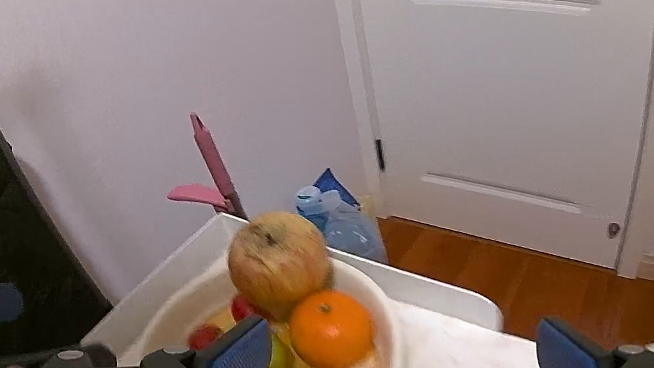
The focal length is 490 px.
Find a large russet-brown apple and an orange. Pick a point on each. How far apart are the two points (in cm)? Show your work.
Large russet-brown apple: pixel (276, 258), depth: about 31.5 cm
Orange: pixel (330, 326), depth: about 31.0 cm
Offset across the image: about 5.7 cm
Depth offset = 31.5 - 31.0 = 0.5 cm
Straight-line distance = sqrt(offset across the image^2 + depth offset^2) = sqrt(5.7^2 + 0.5^2) = 5.7 cm
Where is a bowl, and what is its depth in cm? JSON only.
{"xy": [207, 294], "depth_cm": 37.1}
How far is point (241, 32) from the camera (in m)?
0.977
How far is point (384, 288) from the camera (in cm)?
36.9
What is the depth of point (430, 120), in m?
1.340
